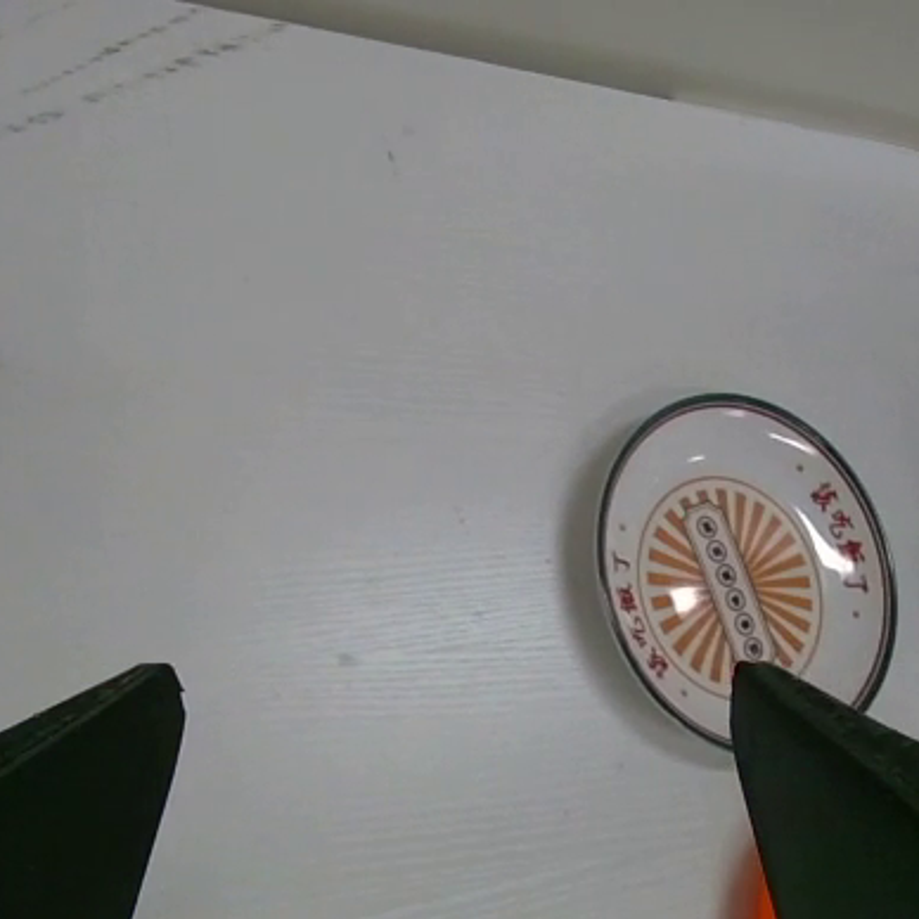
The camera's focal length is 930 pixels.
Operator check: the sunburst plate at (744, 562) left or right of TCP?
Going by the photo, right.
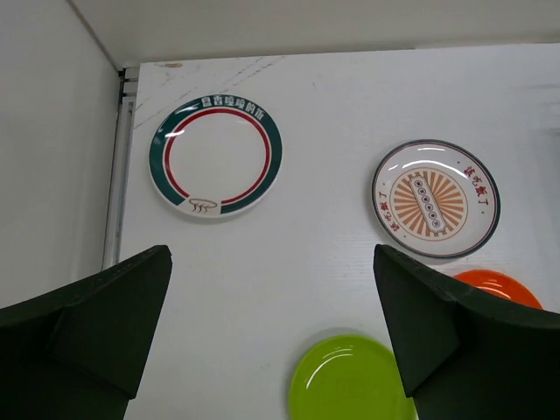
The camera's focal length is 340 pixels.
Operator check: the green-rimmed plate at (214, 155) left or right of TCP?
Going by the photo, left.
